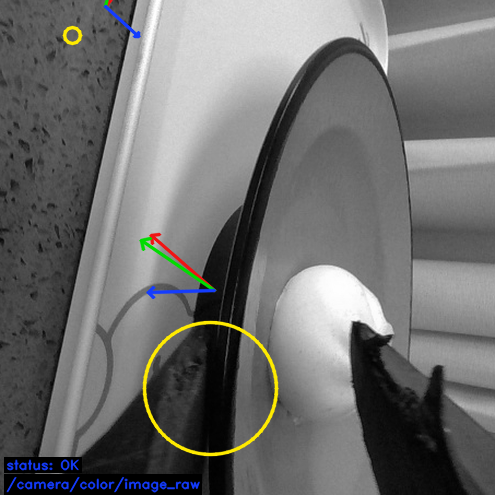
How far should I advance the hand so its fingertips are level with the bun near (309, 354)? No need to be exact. Roughly 3 centimeters
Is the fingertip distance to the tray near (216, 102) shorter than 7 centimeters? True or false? False
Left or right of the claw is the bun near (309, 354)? Right
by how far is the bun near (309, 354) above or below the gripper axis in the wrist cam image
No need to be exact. Down by 4 centimeters
